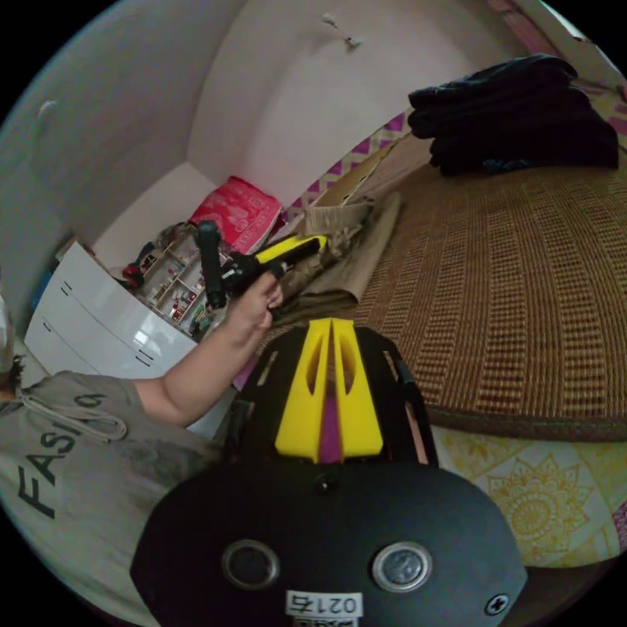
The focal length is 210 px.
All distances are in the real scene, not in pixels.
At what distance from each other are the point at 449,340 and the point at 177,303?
3051 mm

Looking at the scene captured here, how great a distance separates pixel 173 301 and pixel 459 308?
308.9cm

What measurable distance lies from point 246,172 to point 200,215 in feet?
2.686

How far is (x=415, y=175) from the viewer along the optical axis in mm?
507

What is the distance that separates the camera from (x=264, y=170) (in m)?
2.281

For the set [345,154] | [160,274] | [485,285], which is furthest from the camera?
[160,274]

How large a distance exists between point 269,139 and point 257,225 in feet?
3.512

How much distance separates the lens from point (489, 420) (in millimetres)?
114

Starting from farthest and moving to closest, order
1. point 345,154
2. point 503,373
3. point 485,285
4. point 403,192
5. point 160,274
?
point 160,274 > point 345,154 > point 403,192 > point 485,285 > point 503,373

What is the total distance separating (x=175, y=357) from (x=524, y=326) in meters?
2.542

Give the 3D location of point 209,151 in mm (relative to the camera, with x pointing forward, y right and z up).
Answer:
(2322, -1512, 2253)

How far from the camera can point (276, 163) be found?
6.963 feet

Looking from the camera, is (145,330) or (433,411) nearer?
(433,411)

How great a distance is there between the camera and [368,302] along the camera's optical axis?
31.6 centimetres

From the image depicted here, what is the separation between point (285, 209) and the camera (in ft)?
8.767

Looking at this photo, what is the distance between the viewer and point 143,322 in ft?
6.179

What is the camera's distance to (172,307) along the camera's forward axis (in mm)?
2508

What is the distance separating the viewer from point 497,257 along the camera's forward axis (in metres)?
0.177

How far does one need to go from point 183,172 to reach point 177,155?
0.325 meters

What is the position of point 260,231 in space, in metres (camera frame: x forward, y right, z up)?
(2.587, -0.687, 1.034)

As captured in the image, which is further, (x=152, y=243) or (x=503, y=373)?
(x=152, y=243)

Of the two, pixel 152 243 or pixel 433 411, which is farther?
pixel 152 243

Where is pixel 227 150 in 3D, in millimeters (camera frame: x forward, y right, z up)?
(2204, -1154, 2104)
